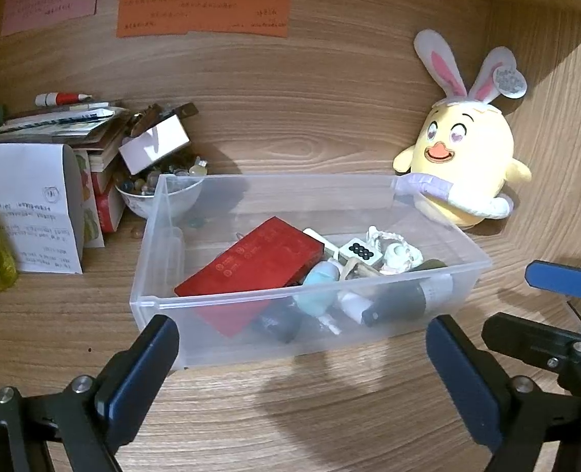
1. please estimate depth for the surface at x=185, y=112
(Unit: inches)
It's 13.2 in away.
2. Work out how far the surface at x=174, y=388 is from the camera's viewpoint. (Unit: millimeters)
It's about 188 mm away.
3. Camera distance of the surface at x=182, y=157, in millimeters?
The surface at x=182, y=157 sits about 348 mm away.
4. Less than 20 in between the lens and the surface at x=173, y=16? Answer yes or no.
yes
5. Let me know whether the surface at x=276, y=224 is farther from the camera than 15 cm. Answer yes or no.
yes
